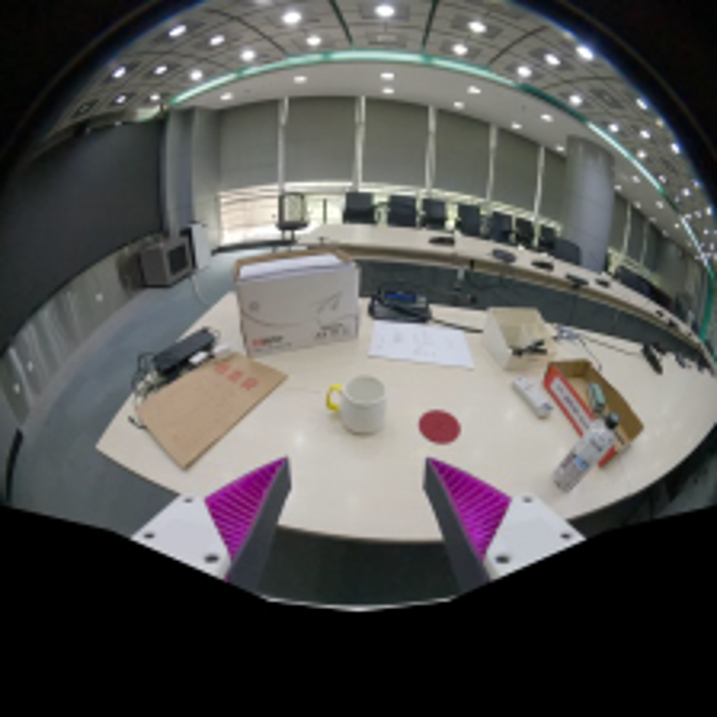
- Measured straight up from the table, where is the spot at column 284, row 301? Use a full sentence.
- Relative to the table, the height of the spot at column 284, row 301 is 6.0 in.
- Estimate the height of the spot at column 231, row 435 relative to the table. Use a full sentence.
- Measured up from the table, the spot at column 231, row 435 is at 0.0 in.
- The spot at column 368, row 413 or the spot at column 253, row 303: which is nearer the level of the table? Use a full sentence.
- Of the spot at column 368, row 413 and the spot at column 253, row 303, the spot at column 368, row 413 is lower.
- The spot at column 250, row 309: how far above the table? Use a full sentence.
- The spot at column 250, row 309 is 5.6 in above the table.
